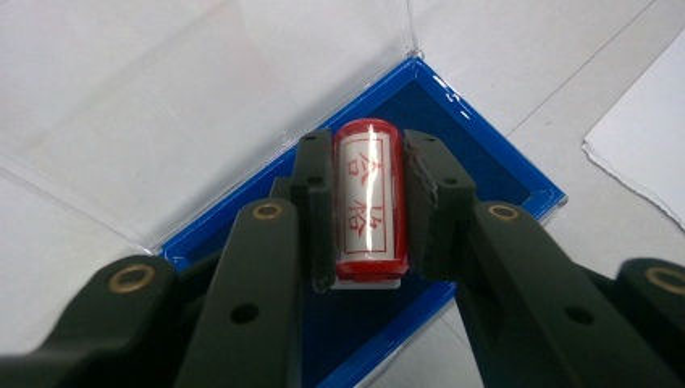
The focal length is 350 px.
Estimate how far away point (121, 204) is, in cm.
15.5
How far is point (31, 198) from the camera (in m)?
0.159
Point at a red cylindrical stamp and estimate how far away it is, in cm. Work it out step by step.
Location: (367, 141)
Edge pixels: (368, 120), (372, 282)
Span in the image = √((372 - 368)² + (282 - 120)²) = 162 px
Physical span ≈ 4.9 cm
Depth = focal length · physical span / span in the image = 350 · 4.9 / 162 = 10.6 cm
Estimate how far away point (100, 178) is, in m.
0.159
